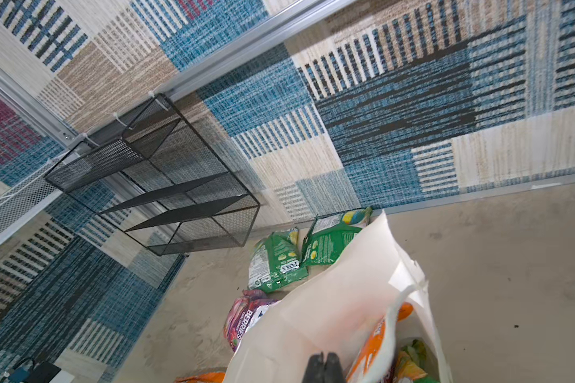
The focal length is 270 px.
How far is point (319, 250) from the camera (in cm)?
56.8
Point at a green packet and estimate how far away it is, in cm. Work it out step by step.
Position in the image: (274, 267)
Edge pixels: (268, 236), (280, 288)
Apparent size = √((280 − 268)² + (288 − 236)²) = 53 px
Actual size ≈ 12.4 cm
Distance from the camera = focal length × actual size ÷ apparent size = 270 × 12.4 ÷ 53 = 63.2 cm
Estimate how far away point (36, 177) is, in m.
0.574
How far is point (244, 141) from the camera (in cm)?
60.2
